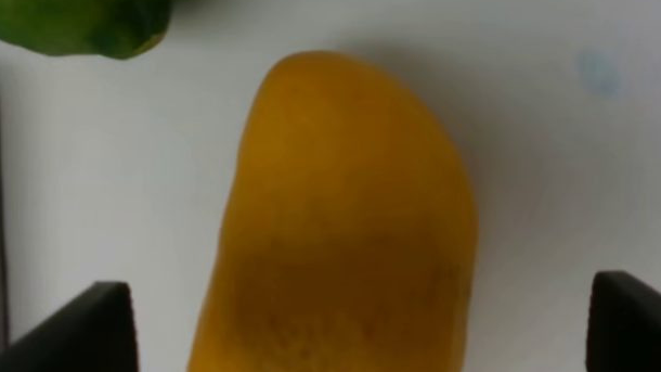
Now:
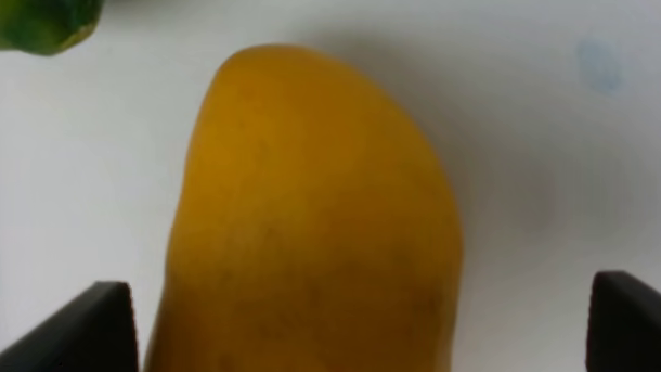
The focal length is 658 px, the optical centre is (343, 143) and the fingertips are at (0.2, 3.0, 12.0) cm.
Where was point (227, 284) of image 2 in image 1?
[274, 250]
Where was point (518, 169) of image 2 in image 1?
[527, 164]
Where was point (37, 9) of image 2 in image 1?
[118, 19]
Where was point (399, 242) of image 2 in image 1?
[422, 214]
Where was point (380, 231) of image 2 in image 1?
[407, 204]
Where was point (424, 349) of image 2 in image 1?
[443, 310]
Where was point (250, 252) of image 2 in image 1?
[295, 223]
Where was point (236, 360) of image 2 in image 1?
[282, 315]
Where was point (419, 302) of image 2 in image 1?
[439, 269]
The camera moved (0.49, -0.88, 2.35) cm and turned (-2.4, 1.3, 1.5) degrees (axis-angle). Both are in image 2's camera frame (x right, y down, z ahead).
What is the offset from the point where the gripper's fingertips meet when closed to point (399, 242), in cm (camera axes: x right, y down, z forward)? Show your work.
Match in image 1: (422, 214)
Lens distortion: small
Without the rotation = (422, 214) rotated by (2.4, -1.3, -1.5) degrees = (408, 184)
Shift in y = 184 - 242 = -58 px
Pixels from centre = 184 - 143 = 41 px
Depth = (focal length × move down - pixels from centre × move ahead) / shift = (658 × (-0.88) - 41 × 2.35) / (-58) = (-579.04 - 96.35) / (-58) = -675.39 / (-58) = 11.6 cm
Right of the camera = (x - centre x) × depth / focal length = (399 - 343) × 11.6 / 658 = 1.0 cm
Down from the camera = (y - centre y) × depth / focal length = (242 - 143) × 11.6 / 658 = 1.7 cm
Offset = (right, down, depth) - fingertips = (1.0, 1.7, 11.6) - (0.2, 3.0, 12.0) = (0.8, -1.3, -0.4) cm
Between the fingers? maybe
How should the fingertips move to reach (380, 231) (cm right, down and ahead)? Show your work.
Match in image 1: (407, 204)
Lens distortion: small
Without the rotation = (407, 204) rotated by (2.4, -1.3, -1.5) degrees = (393, 175)
Shift in y = 175 - 231 = -56 px
Pixels from centre = 175 - 143 = 32 px
Depth = (focal length × move down - pixels from centre × move ahead) / shift = (658 × (-0.88) - 32 × 2.35) / (-56) = (-579.04 - 75.2) / (-56) = -654.24 / (-56) = 11.7 cm
Right of the camera = (x - centre x) × depth / focal length = (380 - 343) × 11.7 / 658 = 0.7 cm
Down from the camera = (y - centre y) × depth / focal length = (231 - 143) × 11.7 / 658 = 1.6 cm
Offset = (right, down, depth) - fingertips = (0.7, 1.6, 11.7) - (0.2, 3.0, 12.0) = (0.5, -1.4, -0.3) cm
Between the fingers? maybe
